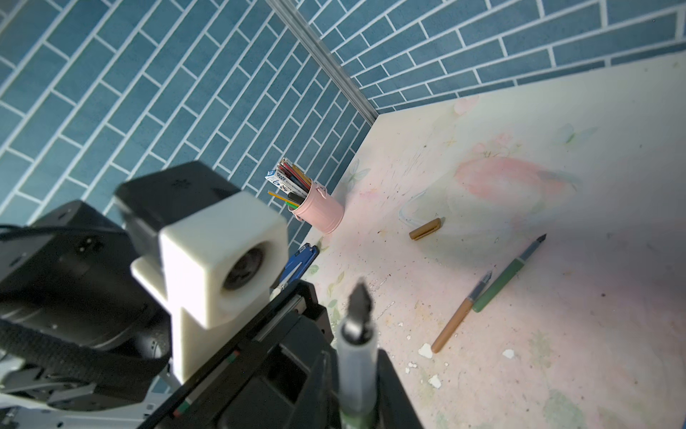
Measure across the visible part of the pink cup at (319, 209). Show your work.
Real size ≈ 11.0 cm
Edge pixels: (305, 198), (338, 224)
Size in the image = sqrt((338 - 305)^2 + (224 - 198)^2) = 42 px
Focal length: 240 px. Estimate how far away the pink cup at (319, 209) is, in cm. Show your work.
Depth = focal length * real size / size in the image = 240 * 11.0 / 42 = 62.9 cm
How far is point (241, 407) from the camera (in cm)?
8.5
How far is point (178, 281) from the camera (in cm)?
7.4
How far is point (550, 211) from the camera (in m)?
0.310
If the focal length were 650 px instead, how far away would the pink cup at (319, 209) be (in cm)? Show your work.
Depth = focal length * real size / size in the image = 650 * 11.0 / 42 = 170.2 cm
